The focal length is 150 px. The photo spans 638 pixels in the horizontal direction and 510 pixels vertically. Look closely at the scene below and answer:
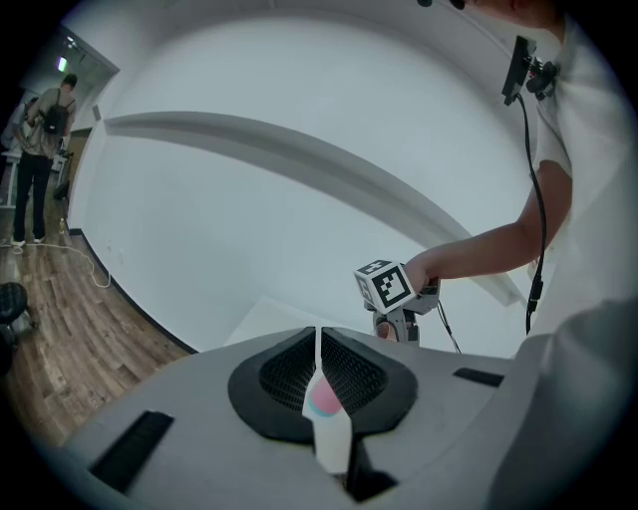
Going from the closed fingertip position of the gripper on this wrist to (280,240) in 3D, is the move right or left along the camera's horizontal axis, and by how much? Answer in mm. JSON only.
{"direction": "left", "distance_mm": 198}

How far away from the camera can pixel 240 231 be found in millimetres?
709

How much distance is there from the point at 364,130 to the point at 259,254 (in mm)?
758

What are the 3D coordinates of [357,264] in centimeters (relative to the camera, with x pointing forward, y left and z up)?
(75.0, -19.3, -4.9)

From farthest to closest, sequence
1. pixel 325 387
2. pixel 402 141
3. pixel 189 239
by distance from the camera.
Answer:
pixel 189 239
pixel 402 141
pixel 325 387

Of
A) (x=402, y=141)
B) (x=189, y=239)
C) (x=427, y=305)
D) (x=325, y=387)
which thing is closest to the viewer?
(x=427, y=305)

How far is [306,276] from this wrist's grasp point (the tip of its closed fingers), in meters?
0.640

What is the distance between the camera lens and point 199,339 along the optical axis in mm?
764

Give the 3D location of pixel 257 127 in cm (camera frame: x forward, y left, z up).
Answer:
(56.3, 29.6, 61.5)

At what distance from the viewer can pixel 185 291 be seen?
2.388 ft

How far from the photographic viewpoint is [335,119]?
1.714ft

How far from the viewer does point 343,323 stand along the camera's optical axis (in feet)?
2.546

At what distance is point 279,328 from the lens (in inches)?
19.76

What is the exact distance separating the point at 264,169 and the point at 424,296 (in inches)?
32.56

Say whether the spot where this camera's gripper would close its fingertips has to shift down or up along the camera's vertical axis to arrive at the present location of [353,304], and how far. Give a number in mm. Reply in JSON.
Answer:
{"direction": "down", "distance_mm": 210}

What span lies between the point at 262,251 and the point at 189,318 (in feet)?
2.268

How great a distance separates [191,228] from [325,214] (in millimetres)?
750

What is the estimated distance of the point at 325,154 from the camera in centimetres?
64.0

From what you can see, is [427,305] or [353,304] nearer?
[427,305]

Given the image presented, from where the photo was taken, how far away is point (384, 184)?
67.6 centimetres

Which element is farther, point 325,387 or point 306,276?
point 306,276

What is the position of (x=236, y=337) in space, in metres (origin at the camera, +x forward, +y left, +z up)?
(0.369, 0.237, -0.237)

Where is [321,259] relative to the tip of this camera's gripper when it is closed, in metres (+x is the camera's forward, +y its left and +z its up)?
(0.629, -0.002, 0.031)

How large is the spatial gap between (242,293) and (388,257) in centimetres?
79.6

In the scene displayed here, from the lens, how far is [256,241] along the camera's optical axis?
2.354 ft

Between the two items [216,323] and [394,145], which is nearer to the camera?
[394,145]

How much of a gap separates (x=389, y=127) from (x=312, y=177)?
44.6cm
